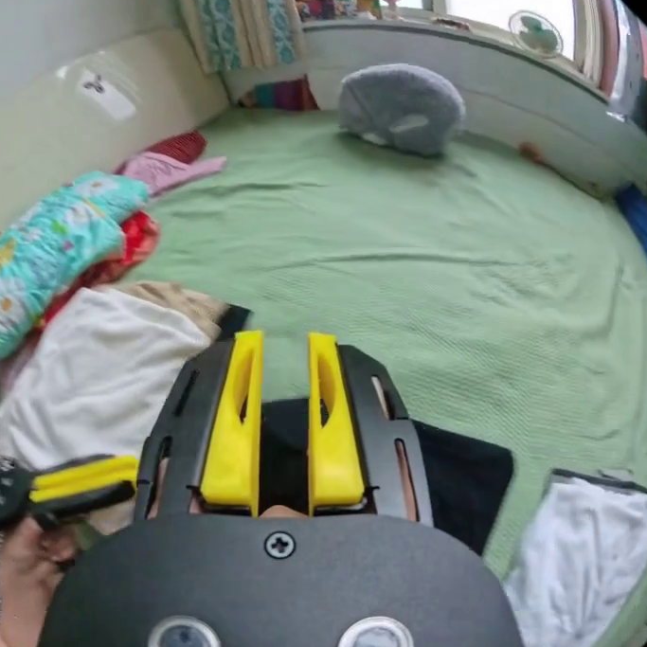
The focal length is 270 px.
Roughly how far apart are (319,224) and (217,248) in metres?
0.224

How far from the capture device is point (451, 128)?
68.4 centimetres

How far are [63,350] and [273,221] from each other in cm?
47.5

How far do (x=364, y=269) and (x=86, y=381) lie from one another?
47.6 centimetres

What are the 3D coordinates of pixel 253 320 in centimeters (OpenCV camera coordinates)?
(-11.2, -0.5, 41.5)

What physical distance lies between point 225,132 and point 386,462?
129.5cm

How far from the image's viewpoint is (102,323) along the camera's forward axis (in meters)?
0.287

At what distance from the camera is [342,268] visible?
478 mm

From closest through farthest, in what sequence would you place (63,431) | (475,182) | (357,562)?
(357,562), (63,431), (475,182)

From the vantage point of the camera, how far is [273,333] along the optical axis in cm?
40.3

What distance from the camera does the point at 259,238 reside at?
53.1cm

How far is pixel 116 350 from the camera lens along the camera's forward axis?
0.283m

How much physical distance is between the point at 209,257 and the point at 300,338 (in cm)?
28.0

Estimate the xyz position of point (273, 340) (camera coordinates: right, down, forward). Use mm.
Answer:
(-76, 25, 397)

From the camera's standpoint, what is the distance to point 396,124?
2.372 feet

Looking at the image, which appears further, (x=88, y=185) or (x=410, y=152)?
(x=410, y=152)

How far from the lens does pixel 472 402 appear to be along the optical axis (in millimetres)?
349

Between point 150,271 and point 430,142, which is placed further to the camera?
point 430,142

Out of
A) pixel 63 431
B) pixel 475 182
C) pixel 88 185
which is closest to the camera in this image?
pixel 63 431

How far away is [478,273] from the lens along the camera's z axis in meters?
0.488

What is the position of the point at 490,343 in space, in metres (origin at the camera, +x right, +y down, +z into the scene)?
(0.278, 0.028, 0.399)

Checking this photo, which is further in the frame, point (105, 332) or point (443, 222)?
point (443, 222)

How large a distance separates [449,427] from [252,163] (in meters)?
0.861
